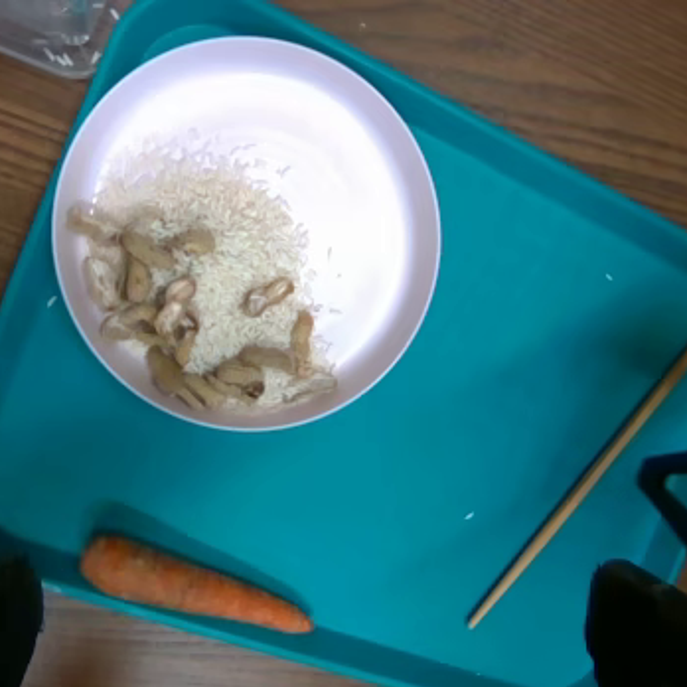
> What translation, sideways and vertical only, points the jaws at the large white bowl at [255, 91]?
About 1.1 in to the left and 2.0 in up.
> Left or right: where is the carrot at [131, 571] relative to the jaws?
Confirmed: left.
> How far back from the lens is the carrot at [131, 571]?
Depth: 12.2 in.
> How far ahead of the fingertips is the large white bowl at [255, 91], measured along the gripper's pointing direction?
Roughly 10.4 in ahead of the tips.
